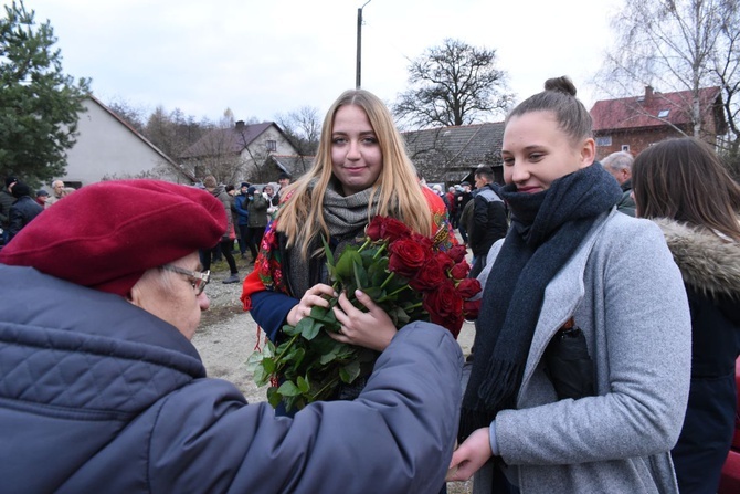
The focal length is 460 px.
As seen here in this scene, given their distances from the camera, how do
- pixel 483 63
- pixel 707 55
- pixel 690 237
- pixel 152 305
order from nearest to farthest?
pixel 152 305
pixel 690 237
pixel 707 55
pixel 483 63

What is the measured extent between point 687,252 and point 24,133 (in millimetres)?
17205

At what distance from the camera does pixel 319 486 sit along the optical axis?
0.82 m

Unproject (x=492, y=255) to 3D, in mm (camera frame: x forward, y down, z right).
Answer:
(1819, 35, 481)

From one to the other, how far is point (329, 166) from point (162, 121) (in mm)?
49754

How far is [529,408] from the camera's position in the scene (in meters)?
1.25

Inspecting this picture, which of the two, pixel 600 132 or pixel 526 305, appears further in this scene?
pixel 600 132

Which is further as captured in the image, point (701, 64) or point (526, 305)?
point (701, 64)

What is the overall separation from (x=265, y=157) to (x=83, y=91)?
58.8 feet

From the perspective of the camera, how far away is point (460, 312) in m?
1.38

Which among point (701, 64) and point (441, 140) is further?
point (441, 140)

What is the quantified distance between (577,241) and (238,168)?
2834 cm

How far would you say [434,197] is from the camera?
2096 millimetres

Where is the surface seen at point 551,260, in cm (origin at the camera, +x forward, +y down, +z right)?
(127, 4, 50)

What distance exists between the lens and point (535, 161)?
1407 millimetres

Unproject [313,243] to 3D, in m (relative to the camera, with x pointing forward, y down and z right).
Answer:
(1.90, -0.01, -0.23)

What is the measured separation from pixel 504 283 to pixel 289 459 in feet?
2.87

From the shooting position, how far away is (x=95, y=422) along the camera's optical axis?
0.76 meters

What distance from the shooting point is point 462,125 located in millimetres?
31750

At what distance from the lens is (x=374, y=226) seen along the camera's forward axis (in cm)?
154

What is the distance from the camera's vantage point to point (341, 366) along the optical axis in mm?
1587

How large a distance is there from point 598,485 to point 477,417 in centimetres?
34

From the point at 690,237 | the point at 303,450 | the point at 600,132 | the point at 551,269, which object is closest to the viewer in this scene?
the point at 303,450
